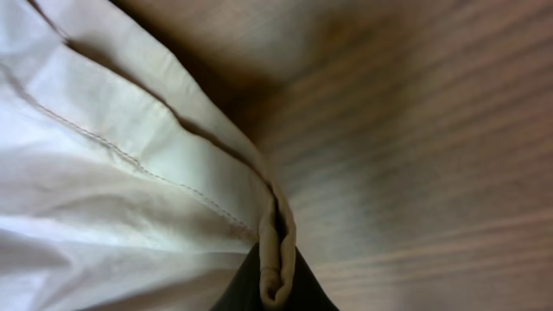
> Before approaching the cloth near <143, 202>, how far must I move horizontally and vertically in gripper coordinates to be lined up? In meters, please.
0.08 m left and 0.03 m down
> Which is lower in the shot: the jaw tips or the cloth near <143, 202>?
the jaw tips
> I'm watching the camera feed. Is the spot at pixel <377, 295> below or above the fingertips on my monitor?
below
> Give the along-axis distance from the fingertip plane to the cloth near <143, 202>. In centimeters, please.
about 7 cm
